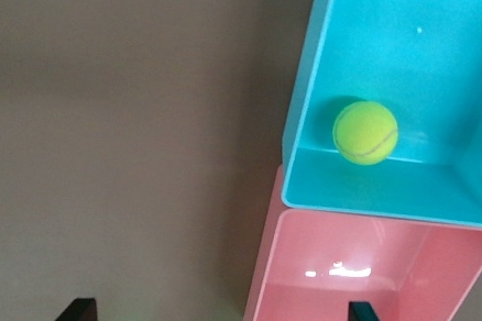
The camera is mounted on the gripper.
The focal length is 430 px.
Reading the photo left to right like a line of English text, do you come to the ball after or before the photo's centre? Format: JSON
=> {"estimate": "after"}
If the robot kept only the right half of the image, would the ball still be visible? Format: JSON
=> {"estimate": "yes"}
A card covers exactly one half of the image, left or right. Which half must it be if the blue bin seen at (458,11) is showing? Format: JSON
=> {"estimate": "left"}
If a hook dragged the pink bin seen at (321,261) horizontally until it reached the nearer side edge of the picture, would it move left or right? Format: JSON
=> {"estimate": "right"}
